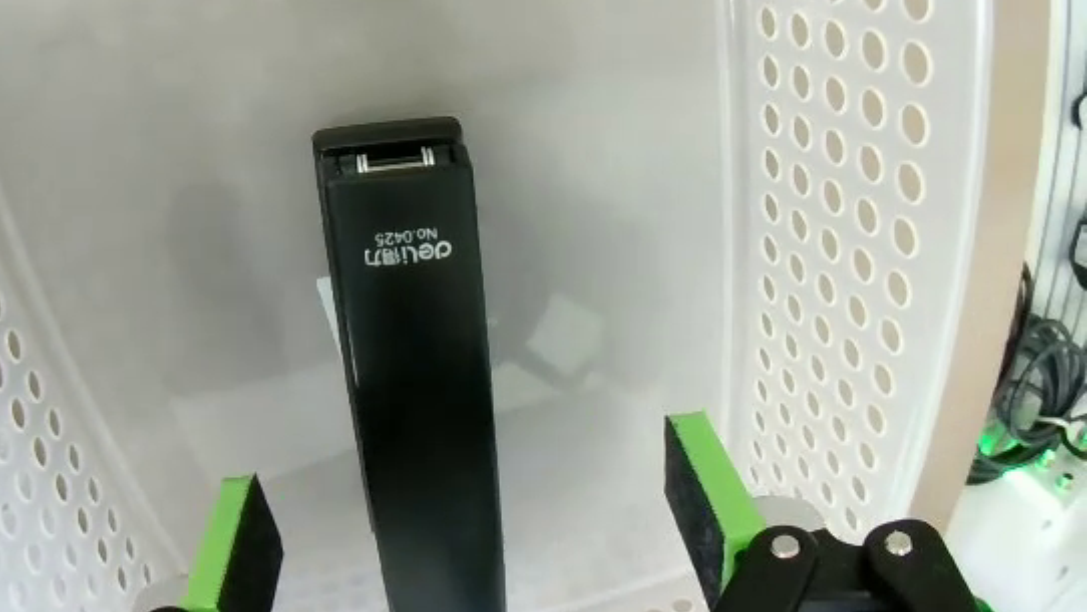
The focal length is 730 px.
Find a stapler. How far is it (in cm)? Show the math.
Position in the image: (412, 362)
Edge pixels: (348, 390), (489, 372)
Apparent span = sqrt((489 - 348)^2 + (390 - 372)^2) = 142 px
Physical span: about 2.8 cm
Distance from the camera = focal length * physical span / apparent span = 730 * 2.8 / 142 = 14.4 cm
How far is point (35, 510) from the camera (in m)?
0.146
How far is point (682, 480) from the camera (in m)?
0.127
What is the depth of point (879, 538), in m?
0.089
